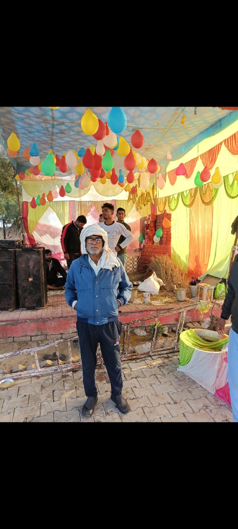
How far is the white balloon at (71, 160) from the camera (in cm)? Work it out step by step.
Opposite edges: (71, 150), (71, 168)
True span ≈ 32.4 cm
Span in the image = 168 − 150 = 18 px
Focal length ≈ 270 px
Distance from the camera = focal length × true span / span in the image = 270 × 32.4 / 18 = 486.0 cm
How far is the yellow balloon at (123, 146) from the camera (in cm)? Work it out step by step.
Opposite edges: (123, 137), (119, 156)
True span ≈ 29.8 cm
Span in the image = √((123 − 119)² + (156 − 137)²) = 19 px
Distance from the camera = focal length × true span / span in the image = 270 × 29.8 / 19 = 423.5 cm
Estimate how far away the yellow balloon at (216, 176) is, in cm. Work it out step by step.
Opposite edges: (218, 167), (212, 182)
True span ≈ 32.3 cm
Span in the image = √((218 − 212)² + (182 − 167)²) = 16 px
Distance from the camera = focal length × true span / span in the image = 270 × 32.3 / 16 = 545.1 cm
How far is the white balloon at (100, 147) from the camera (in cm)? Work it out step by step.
Opposite edges: (101, 139), (101, 156)
True span ≈ 27.4 cm
Span in the image = 156 − 139 = 17 px
Distance from the camera = focal length × true span / span in the image = 270 × 27.4 / 17 = 435.2 cm
